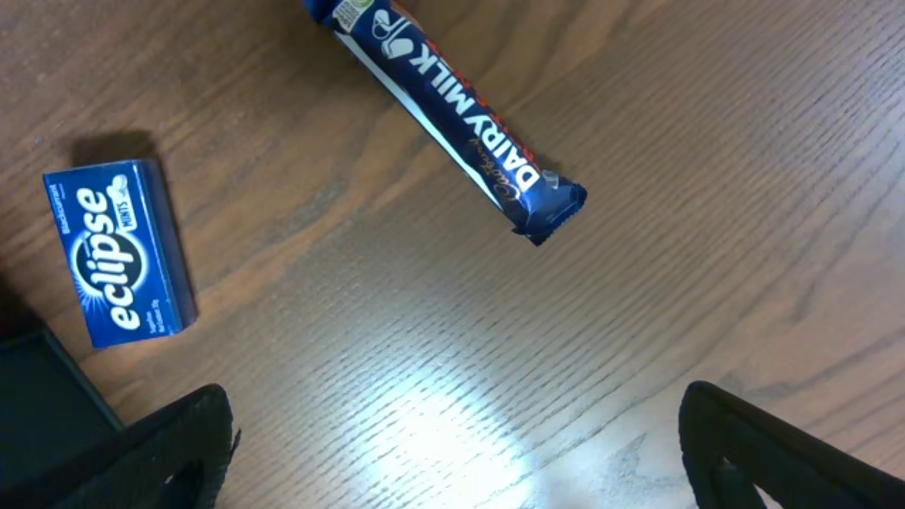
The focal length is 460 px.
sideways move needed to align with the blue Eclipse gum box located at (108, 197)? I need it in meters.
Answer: Something like 0.142 meters to the left.
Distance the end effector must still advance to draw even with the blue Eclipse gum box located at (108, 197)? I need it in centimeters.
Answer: 10.9 centimeters in the pointing direction.
